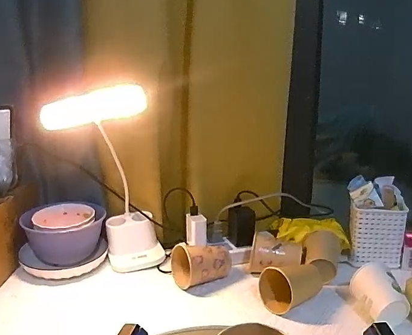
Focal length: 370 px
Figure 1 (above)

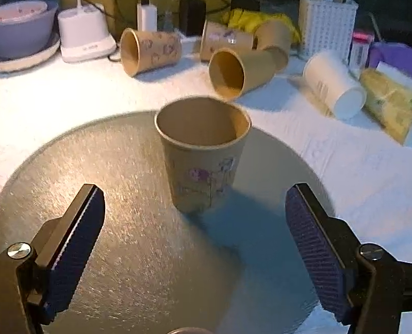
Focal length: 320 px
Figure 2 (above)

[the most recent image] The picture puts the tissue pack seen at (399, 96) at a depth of 34.6 cm.
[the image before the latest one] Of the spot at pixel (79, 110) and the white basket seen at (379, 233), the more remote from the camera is the white basket seen at (379, 233).
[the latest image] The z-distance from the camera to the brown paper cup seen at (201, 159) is 22.0 cm.
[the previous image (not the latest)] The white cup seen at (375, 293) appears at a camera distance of 44.4 cm.
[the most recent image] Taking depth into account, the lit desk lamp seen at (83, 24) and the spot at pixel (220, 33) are 25.2 cm apart.
